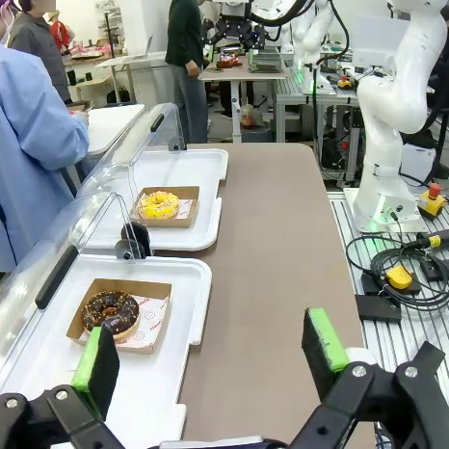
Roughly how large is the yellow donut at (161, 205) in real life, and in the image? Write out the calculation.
Physical size: about 8.6 cm
Opposite edges: (140, 205), (178, 205)
Size in the image = 178 - 140 = 38 px
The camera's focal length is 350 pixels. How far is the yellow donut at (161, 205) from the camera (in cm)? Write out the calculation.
Depth = focal length * physical size / size in the image = 350 * 8.6 / 38 = 79.2 cm
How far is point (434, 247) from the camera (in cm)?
74.4
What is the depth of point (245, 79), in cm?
204.7
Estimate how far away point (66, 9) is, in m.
3.641
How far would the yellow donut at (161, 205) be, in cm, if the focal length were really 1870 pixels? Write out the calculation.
Depth = focal length * physical size / size in the image = 1870 * 8.6 / 38 = 423.2 cm
